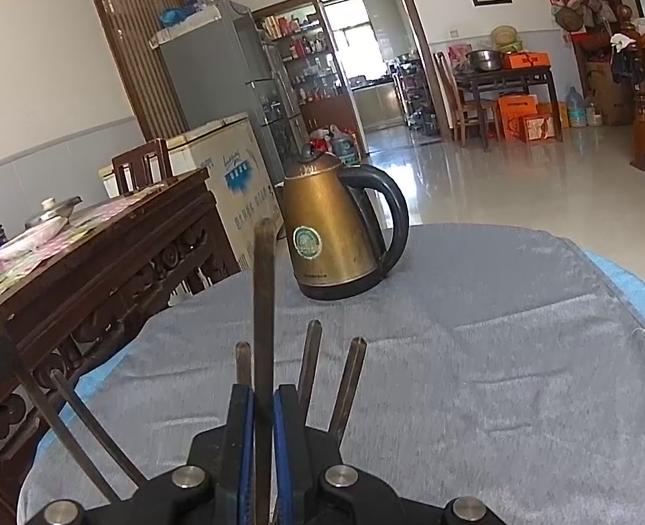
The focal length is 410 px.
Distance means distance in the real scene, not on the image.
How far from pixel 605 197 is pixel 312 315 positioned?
8.243 ft

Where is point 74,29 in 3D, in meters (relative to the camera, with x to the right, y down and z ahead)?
(-1.443, -1.480, 1.901)

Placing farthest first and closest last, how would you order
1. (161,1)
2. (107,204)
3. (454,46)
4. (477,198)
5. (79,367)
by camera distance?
(454,46), (161,1), (477,198), (107,204), (79,367)

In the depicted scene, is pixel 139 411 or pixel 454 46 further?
pixel 454 46

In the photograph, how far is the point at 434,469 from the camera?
327 mm

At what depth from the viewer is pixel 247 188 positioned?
246.0cm

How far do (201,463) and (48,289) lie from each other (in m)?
0.617

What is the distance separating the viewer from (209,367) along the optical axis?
0.560 metres

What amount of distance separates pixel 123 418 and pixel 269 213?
93.89 inches

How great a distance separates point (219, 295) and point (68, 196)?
1.515 meters

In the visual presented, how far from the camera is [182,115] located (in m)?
3.009

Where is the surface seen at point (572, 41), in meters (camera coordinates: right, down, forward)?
(3.050, -2.591, 3.697)

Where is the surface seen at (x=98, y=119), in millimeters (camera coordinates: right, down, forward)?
(-1286, -878, 2075)

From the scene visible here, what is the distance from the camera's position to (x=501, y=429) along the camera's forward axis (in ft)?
1.127

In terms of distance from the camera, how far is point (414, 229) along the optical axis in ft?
2.732

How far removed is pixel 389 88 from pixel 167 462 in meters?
5.033

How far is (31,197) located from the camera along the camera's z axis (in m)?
1.529

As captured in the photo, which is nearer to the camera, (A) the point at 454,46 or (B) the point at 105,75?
(B) the point at 105,75

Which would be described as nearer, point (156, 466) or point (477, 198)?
point (156, 466)

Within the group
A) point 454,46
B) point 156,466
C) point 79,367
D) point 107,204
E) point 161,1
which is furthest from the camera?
point 454,46

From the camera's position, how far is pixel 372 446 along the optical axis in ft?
1.215

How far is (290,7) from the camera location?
407.4 centimetres

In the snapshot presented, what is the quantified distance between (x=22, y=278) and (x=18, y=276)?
0.031m
